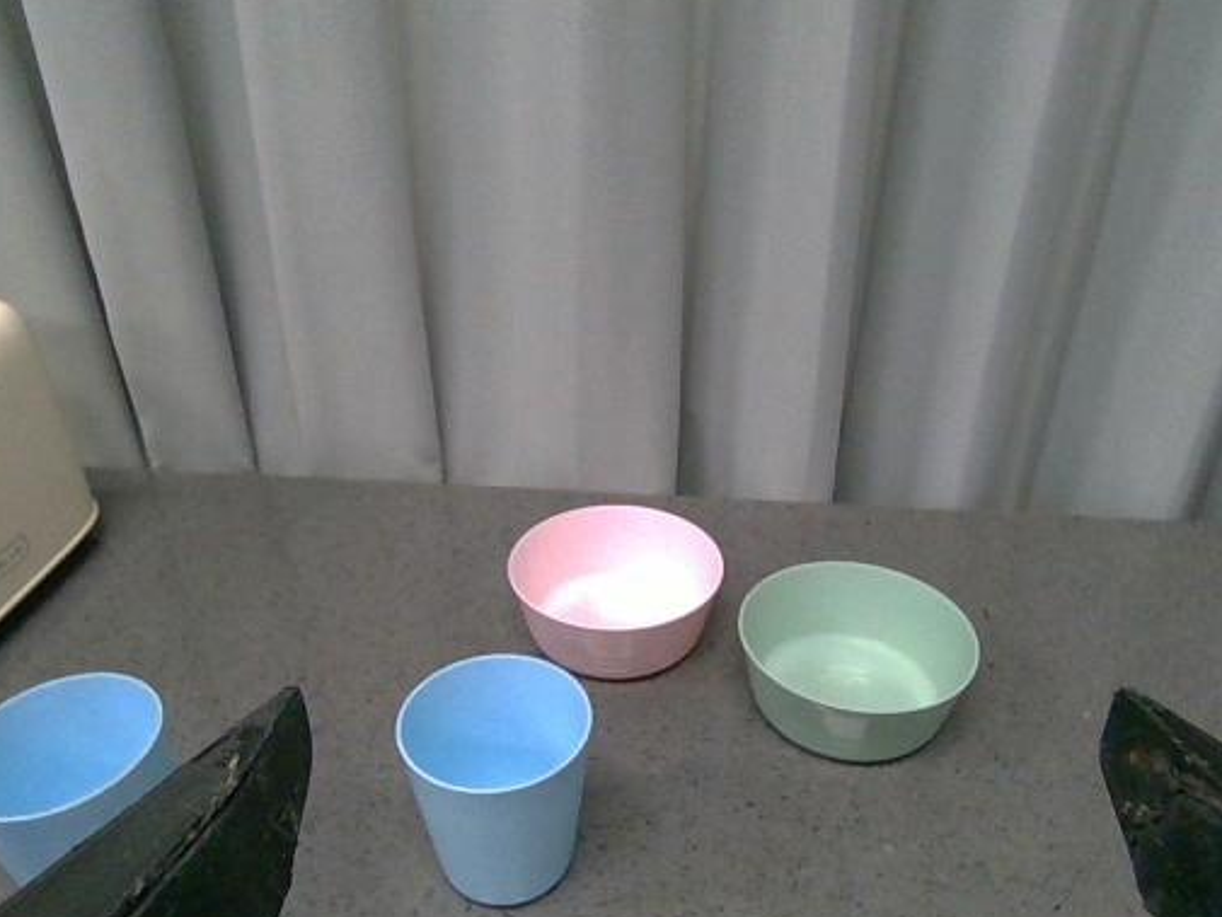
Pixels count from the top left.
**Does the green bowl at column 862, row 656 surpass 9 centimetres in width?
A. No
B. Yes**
B

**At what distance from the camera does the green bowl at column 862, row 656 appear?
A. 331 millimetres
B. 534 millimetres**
B

